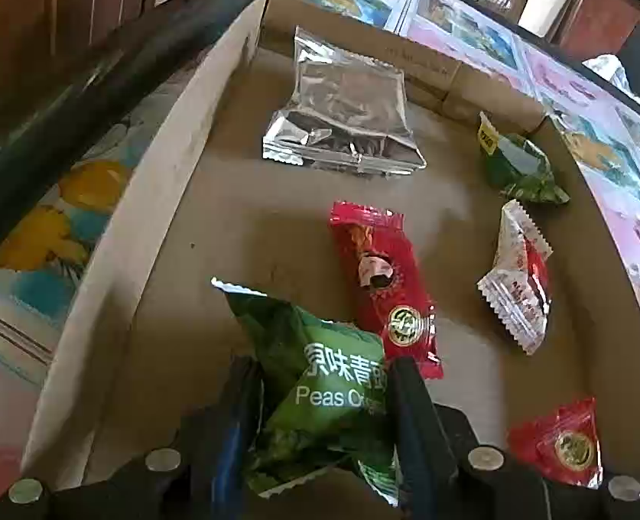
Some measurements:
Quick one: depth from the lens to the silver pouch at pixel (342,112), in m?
Around 0.207 m.
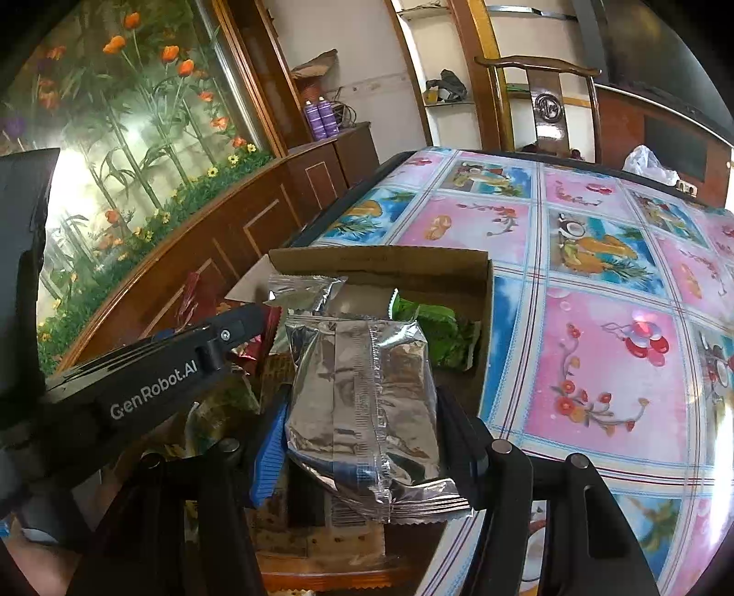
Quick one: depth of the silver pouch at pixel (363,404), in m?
Around 0.100 m.
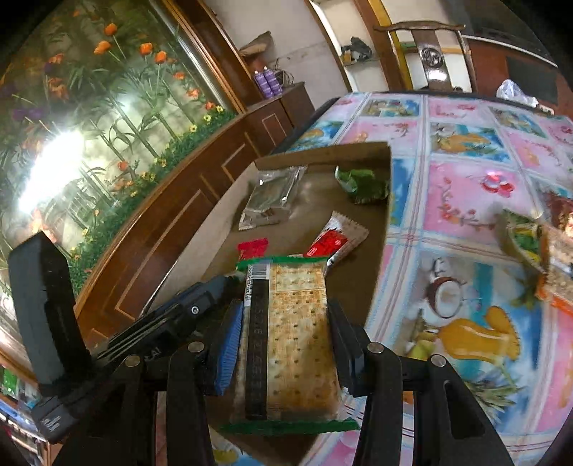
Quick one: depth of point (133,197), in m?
Around 0.776 m.
